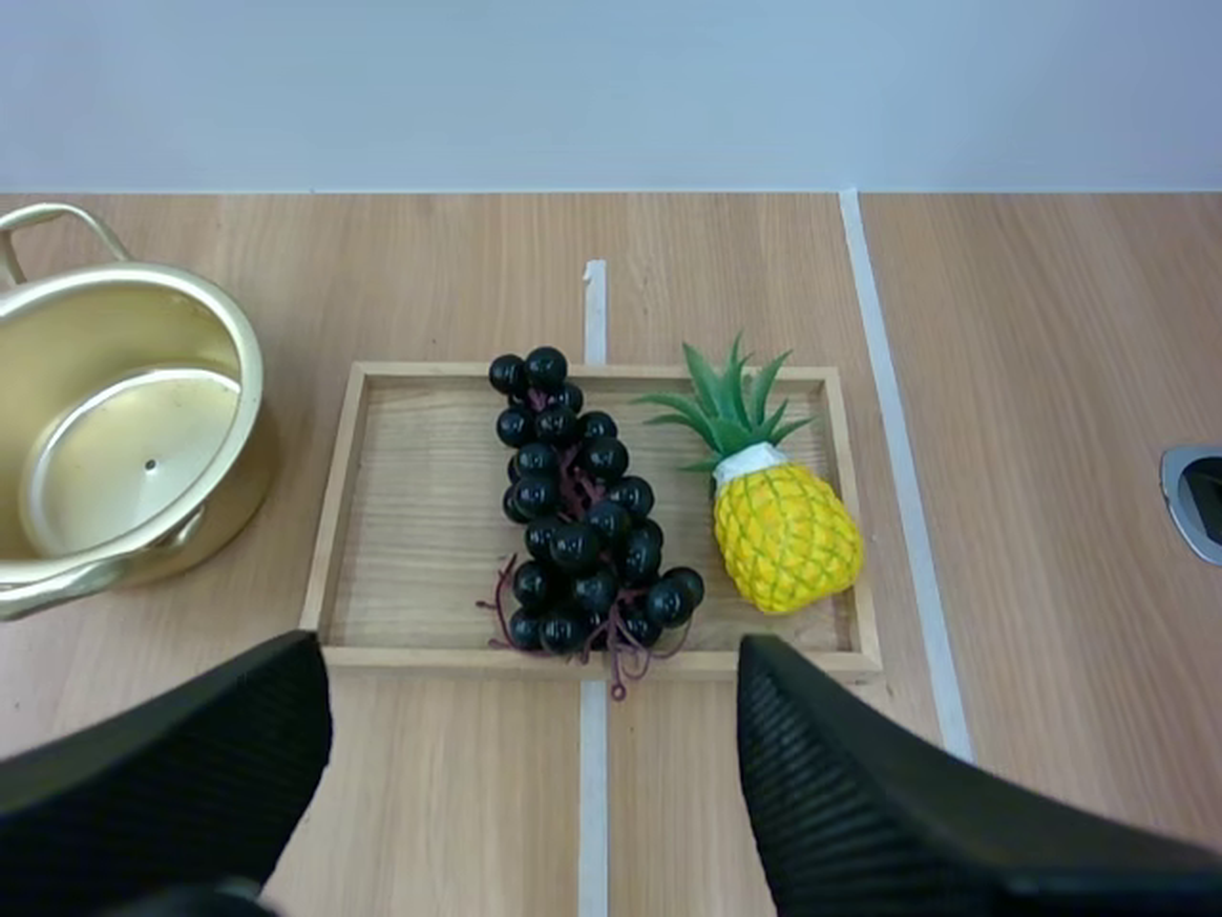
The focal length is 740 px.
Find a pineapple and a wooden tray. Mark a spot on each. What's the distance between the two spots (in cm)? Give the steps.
Pineapple: at (791, 545), depth ≈ 31.0 cm
Wooden tray: at (417, 539), depth ≈ 37.0 cm
Difference in the image plane ≈ 17.3 cm
Depth difference = 37.0 - 31.0 = 6.0 cm
Distance = √(difference in the image plane² + depth difference²) = √(17.3² + 6.0²) = 18.3 cm
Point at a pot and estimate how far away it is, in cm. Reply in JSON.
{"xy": [138, 449], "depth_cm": 39.4}
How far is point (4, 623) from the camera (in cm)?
35.8
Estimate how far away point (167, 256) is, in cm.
45.9
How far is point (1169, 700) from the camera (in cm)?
34.4
